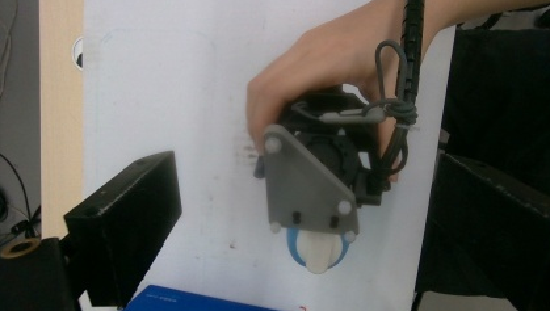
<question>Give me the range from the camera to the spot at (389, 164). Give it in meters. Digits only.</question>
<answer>0.151</answer>
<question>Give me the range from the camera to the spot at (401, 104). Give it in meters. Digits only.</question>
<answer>0.139</answer>
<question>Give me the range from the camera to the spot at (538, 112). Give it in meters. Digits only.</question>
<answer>0.409</answer>
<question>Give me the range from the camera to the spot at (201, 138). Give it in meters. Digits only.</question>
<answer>0.402</answer>
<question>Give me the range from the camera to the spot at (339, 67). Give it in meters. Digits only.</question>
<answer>0.176</answer>
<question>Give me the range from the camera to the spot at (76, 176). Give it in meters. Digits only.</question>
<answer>0.462</answer>
